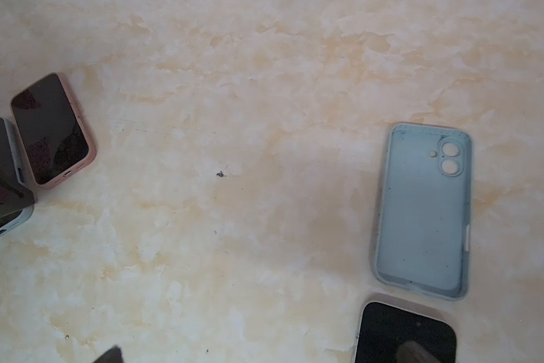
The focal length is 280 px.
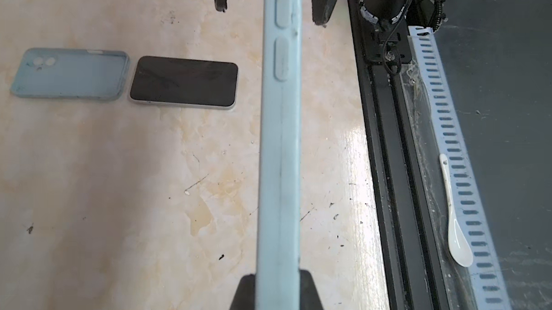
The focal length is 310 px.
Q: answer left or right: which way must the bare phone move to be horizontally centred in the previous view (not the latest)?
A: left
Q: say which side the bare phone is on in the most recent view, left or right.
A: left
